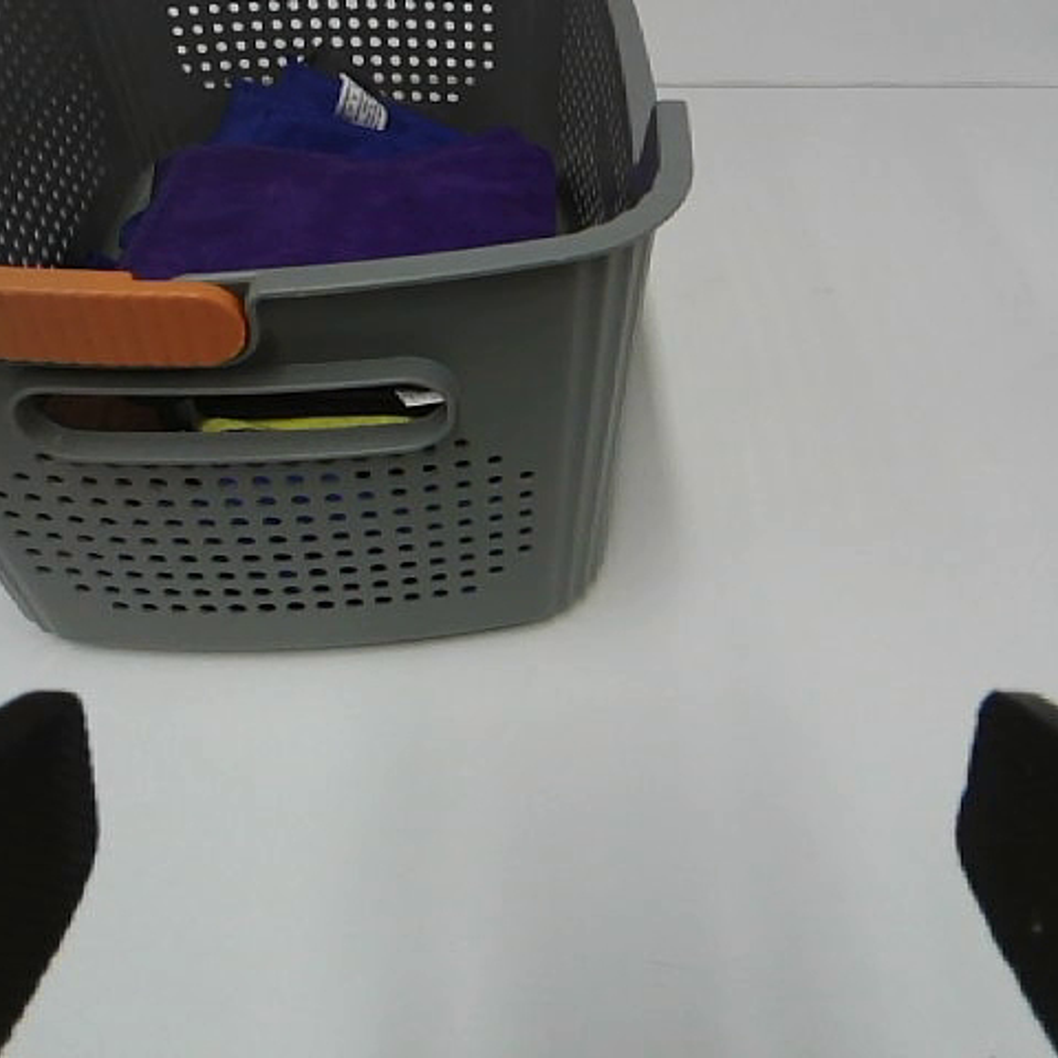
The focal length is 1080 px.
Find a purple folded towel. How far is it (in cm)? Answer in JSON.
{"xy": [351, 197], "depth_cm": 46.3}
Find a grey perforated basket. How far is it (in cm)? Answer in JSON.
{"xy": [320, 472], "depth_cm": 32.4}
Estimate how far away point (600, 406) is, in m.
0.32
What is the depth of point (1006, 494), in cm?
46.2
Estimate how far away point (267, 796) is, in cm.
37.4
